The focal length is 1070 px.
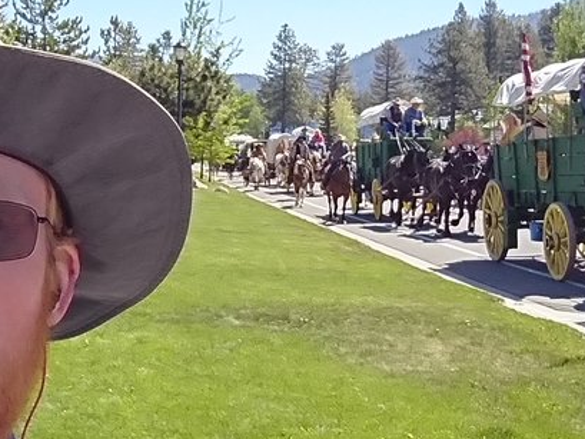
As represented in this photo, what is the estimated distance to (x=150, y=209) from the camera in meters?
1.76

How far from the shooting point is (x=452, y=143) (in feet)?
89.4

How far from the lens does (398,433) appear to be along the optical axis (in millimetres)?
6779

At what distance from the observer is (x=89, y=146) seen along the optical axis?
1601mm

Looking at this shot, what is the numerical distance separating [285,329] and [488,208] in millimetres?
8946

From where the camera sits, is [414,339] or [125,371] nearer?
[125,371]

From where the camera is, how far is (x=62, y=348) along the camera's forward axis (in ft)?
30.9

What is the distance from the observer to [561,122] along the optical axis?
16.8 meters

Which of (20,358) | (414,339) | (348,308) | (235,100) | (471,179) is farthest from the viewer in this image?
(235,100)

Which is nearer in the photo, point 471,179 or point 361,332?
point 361,332

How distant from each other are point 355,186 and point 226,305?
20.1 m

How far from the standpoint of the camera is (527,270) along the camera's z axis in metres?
17.4

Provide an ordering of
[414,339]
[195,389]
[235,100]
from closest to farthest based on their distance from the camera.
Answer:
[195,389], [414,339], [235,100]

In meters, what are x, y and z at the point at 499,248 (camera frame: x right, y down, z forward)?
(3.58, 0.50, 18.41)

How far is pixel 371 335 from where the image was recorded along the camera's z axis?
1043cm

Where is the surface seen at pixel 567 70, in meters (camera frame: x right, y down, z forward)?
(4.49, -2.42, 17.60)

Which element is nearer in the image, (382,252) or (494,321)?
(494,321)

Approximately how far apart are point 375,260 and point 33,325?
669 inches

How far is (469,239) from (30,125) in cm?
2240

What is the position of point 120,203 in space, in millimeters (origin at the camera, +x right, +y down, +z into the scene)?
(-276, -24, 1726)

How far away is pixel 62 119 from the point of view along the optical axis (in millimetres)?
1541

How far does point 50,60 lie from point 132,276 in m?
0.51

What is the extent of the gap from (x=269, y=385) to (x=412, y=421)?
1.36 m
